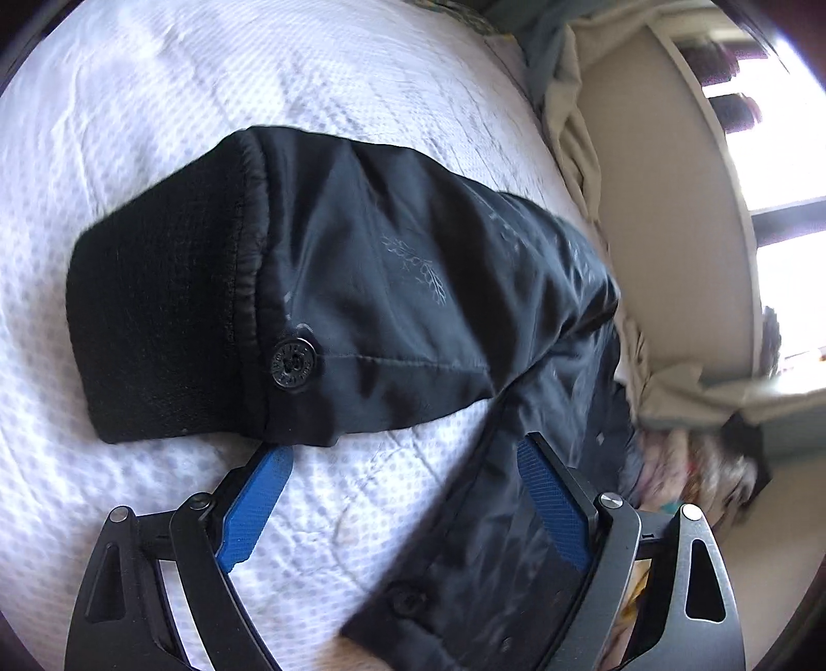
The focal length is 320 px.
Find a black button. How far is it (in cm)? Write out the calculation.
Pixel: (294, 360)
Endpoints: (282, 387), (303, 339)
Size in the image = √((303 − 282)² + (387 − 339)²) = 52 px
True size ≈ 1.4 cm
Distance from the camera = focal length × true size / size in the image = 320 × 1.4 / 52 = 8.6 cm
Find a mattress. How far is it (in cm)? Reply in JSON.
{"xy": [457, 106], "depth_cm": 30.1}
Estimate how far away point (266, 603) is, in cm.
8.1
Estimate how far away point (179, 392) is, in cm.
7.4
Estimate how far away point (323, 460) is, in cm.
11.6
